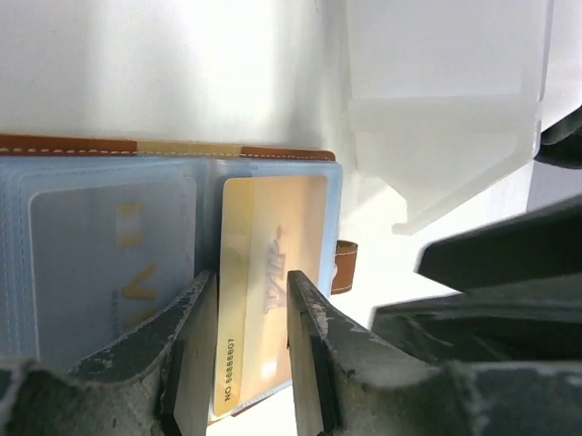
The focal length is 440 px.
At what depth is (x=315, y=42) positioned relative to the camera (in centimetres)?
18.4

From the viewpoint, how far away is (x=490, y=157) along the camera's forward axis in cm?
17.4

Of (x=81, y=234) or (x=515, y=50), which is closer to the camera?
(x=81, y=234)

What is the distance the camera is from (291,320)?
12.2 cm

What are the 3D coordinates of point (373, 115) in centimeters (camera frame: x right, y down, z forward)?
(3.7, -4.7, 20.2)

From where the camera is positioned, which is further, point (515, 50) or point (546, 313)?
point (515, 50)

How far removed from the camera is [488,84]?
0.545ft

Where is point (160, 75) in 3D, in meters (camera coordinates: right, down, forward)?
(-0.039, -0.042, 0.127)

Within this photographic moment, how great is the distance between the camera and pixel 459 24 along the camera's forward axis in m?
0.17

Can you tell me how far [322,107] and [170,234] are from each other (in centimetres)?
10.2

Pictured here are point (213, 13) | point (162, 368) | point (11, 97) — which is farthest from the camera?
point (213, 13)

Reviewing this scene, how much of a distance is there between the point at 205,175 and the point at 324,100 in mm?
84

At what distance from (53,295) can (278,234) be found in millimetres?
80

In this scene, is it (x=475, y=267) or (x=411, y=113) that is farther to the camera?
(x=411, y=113)

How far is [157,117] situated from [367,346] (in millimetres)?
89

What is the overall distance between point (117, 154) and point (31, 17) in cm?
3.8

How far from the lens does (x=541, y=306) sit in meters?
0.10

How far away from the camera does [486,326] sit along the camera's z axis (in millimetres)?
113

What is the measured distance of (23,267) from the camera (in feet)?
0.29

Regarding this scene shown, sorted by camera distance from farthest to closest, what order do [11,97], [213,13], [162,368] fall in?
1. [213,13]
2. [11,97]
3. [162,368]

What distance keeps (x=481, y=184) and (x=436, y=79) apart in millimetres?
46

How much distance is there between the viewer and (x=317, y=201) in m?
0.17

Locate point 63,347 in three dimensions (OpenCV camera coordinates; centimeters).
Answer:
(-5.3, 3.0, 9.7)
